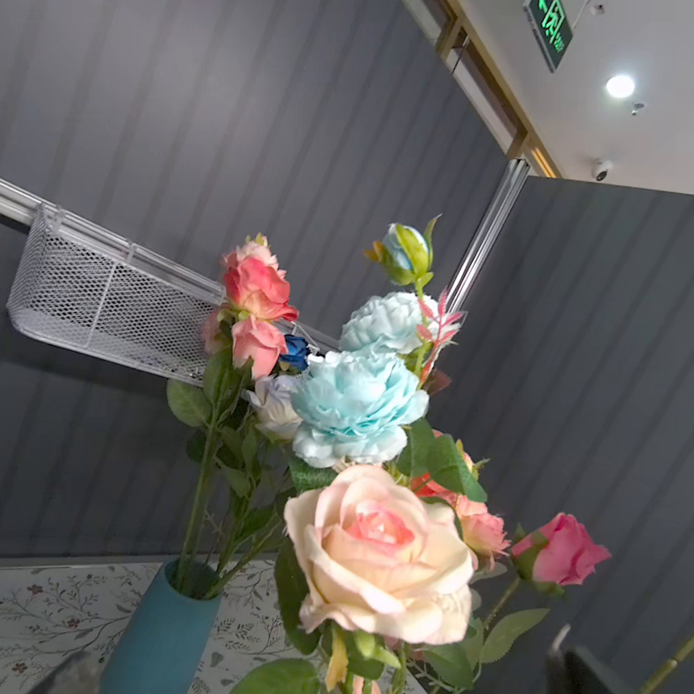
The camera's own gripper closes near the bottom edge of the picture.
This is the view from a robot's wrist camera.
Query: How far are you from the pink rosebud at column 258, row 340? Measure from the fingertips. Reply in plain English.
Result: My estimate: 36.4 cm.
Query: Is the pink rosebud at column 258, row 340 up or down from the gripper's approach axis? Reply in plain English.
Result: You'd move down.
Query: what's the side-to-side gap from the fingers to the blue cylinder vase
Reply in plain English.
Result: 16.7 cm left, more or less.
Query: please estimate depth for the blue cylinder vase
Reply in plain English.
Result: That's 45.8 cm.
